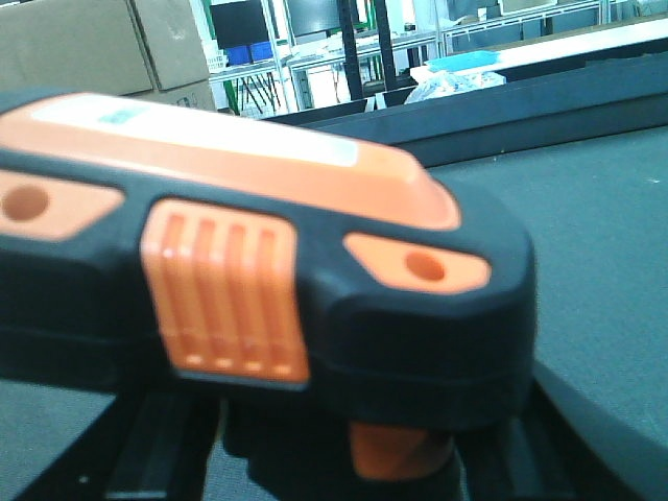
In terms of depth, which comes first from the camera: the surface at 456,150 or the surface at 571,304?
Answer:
The surface at 571,304
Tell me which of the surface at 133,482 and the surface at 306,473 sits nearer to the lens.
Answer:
The surface at 133,482
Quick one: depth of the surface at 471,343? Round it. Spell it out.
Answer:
Seven centimetres
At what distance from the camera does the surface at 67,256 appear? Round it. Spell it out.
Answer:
Six centimetres
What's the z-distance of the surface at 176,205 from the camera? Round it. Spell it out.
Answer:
Seven centimetres
